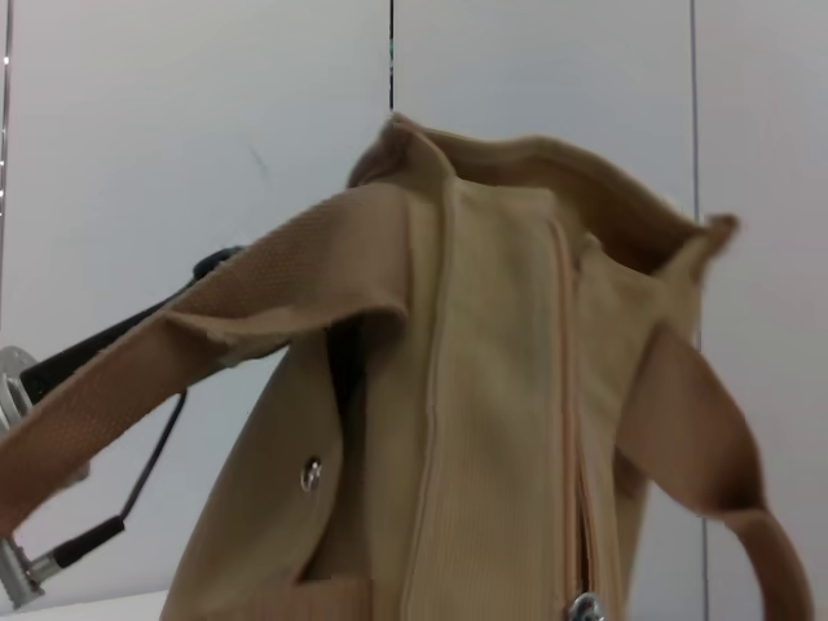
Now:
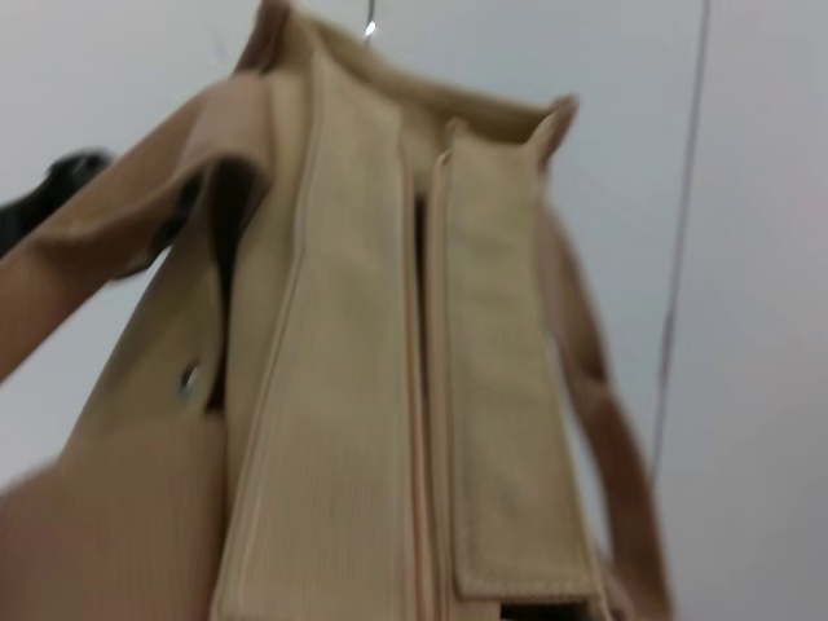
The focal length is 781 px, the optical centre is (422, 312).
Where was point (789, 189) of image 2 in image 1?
[803, 236]
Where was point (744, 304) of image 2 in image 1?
[775, 347]
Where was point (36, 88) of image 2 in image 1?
[110, 210]
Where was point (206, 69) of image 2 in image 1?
[257, 178]
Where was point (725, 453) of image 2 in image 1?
[774, 490]
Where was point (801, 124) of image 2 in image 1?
[806, 176]
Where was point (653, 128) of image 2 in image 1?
[669, 192]
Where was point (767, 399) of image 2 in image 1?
[808, 434]
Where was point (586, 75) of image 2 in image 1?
[602, 151]
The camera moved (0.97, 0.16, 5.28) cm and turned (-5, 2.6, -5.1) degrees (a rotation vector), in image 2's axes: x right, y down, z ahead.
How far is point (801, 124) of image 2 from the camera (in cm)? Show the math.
In image 1: (806, 176)
Lens distortion: small
Corrected for the turn = (806, 176) rotated by (5, -2.6, 5.1) degrees = (782, 142)
Disparity in x = 782 - 801 = -19 px
Pixels from centre = 782 - 422 = 360 px
Depth = (focal length * move right - pixels from centre * move ahead) / disparity = (781 * 0.97 - 360 * 5.28) / (-19) = (757.57 - 1900.8) / (-19) = -1143.23 / (-19) = 60.2 cm
